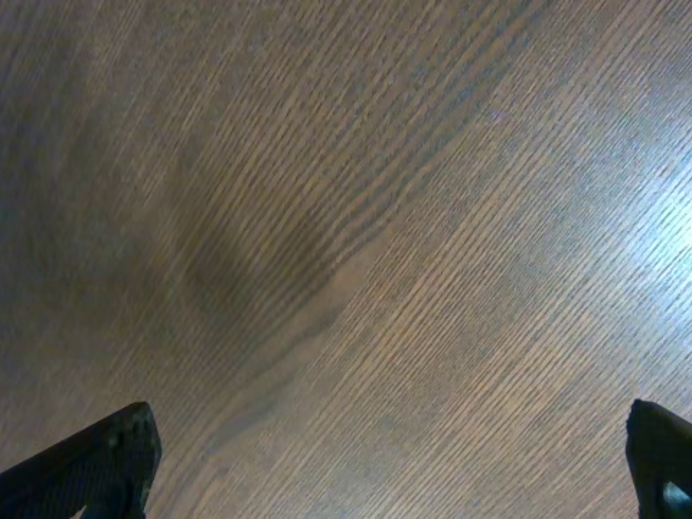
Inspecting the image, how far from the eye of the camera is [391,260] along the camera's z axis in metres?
0.198

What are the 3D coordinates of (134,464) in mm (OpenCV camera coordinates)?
(-41, 40, 93)

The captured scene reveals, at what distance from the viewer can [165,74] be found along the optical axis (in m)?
0.196

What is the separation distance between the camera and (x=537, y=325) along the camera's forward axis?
193 mm

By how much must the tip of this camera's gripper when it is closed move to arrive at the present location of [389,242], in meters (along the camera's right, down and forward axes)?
(0.012, -0.041, 0.102)

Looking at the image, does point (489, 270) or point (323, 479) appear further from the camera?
point (323, 479)

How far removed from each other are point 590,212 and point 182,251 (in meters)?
0.174

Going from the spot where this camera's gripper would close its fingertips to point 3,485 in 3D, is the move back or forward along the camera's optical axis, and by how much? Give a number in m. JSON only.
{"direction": "back", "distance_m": 0.025}

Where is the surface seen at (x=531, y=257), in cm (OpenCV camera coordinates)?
(7.7, -0.1, 18.8)

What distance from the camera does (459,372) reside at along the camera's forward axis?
20.3 cm

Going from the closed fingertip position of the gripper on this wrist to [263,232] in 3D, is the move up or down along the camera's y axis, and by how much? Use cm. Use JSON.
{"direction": "up", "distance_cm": 4.6}

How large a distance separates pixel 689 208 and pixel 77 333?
27.4 cm

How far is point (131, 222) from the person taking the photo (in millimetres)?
213

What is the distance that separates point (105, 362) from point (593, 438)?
0.228m

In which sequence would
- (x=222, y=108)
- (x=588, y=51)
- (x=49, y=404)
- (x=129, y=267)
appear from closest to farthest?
(x=588, y=51) < (x=222, y=108) < (x=129, y=267) < (x=49, y=404)

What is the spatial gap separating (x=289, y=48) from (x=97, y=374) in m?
0.175

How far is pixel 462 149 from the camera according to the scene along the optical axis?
18.3 centimetres

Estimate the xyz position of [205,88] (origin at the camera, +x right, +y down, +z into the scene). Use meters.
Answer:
(-0.057, -0.070, 0.195)

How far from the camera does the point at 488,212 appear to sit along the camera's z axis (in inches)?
7.36

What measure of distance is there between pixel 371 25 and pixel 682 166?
13.3cm

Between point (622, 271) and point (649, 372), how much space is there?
0.047m

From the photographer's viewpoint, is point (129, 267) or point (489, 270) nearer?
point (489, 270)

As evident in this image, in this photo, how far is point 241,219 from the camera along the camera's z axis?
20.5 centimetres

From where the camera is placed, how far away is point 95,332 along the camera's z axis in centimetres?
22.8

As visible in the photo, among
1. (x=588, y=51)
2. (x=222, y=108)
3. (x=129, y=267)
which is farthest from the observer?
(x=129, y=267)

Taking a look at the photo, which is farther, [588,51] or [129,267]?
[129,267]

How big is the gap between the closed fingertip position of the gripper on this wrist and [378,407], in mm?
123
